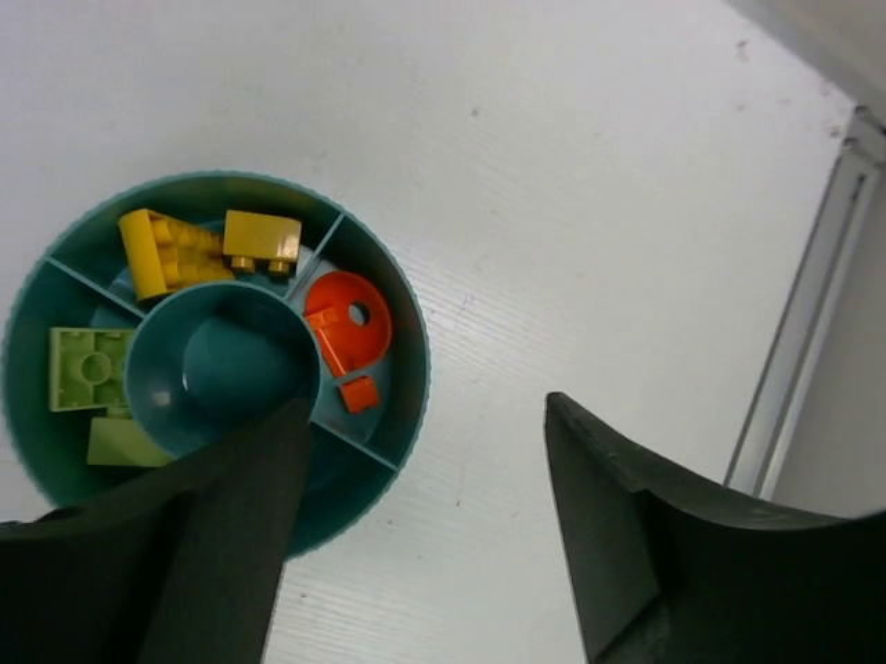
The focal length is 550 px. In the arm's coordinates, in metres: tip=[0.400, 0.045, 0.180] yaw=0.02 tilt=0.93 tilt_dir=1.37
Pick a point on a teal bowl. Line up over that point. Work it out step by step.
Teal bowl: pixel (223, 352)
Going straight down, the gripper lands at: (367, 383)
Offset right in the picture ≈ -0.067 m
Offset up in the picture ≈ 0.016 m
Picture right, in the arm's axes = (cos(yaw), sin(yaw)) = (cos(0.02), sin(0.02)) = (1.000, 0.020)
Picture up, in the arm's axes = (-sin(yaw), cos(yaw)) = (-0.020, 1.000)
Move = offset right * picture right + offset up * picture up = -0.067 * (1.000, 0.020) + 0.016 * (-0.020, 1.000) = (-0.067, 0.015) m
Goal = tip + move = (0.400, 0.045) + (-0.067, 0.015) = (0.333, 0.060) m
Distance to move = sqrt((-0.067)^2 + 0.015^2) = 0.069 m
Lined up already (within 0.02 m)? 0.069 >= 0.02, so no
